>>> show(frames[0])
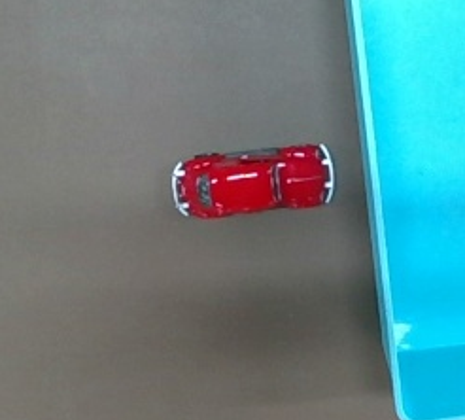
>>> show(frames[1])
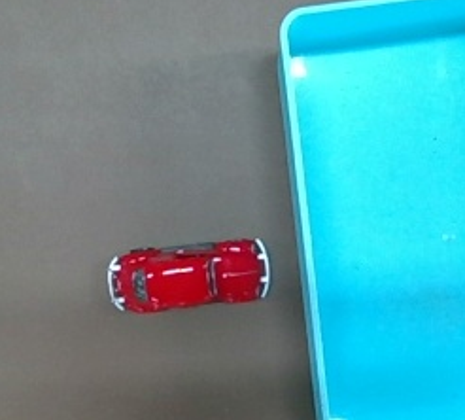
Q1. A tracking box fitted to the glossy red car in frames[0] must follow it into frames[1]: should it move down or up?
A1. down

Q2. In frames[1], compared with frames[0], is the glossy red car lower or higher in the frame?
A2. lower

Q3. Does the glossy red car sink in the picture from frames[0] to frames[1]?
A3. yes

